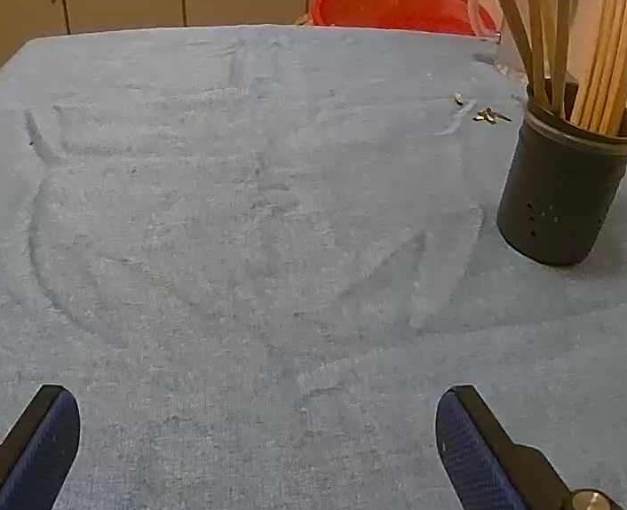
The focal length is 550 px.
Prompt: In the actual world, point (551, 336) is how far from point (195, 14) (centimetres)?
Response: 150.4 cm

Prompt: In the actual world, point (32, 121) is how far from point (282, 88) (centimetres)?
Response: 24.1 cm

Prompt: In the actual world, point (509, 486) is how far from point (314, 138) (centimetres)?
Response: 38.5 cm

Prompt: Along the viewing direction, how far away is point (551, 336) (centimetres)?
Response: 29.5 cm

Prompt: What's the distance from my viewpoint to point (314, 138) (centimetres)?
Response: 44.1 cm

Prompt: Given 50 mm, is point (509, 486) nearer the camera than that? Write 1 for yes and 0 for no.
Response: 0

